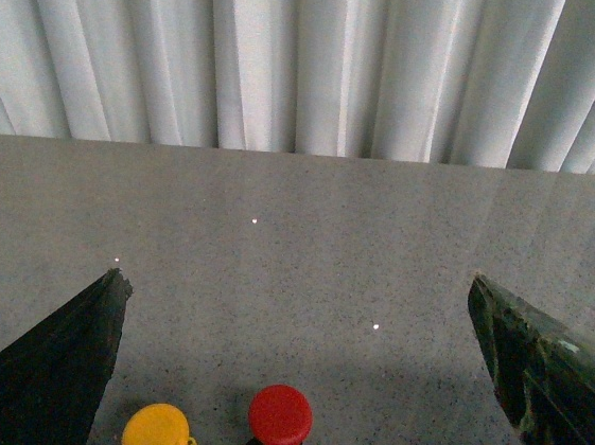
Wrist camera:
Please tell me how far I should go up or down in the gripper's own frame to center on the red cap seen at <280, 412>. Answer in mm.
down 164 mm

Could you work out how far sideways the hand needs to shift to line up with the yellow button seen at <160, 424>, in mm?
left 64 mm

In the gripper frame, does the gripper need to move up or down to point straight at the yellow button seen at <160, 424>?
down

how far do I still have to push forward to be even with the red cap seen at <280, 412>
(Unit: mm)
73 mm

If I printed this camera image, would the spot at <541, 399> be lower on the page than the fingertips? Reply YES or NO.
YES

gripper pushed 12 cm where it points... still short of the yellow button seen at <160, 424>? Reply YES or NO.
NO

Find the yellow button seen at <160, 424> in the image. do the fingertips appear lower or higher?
higher

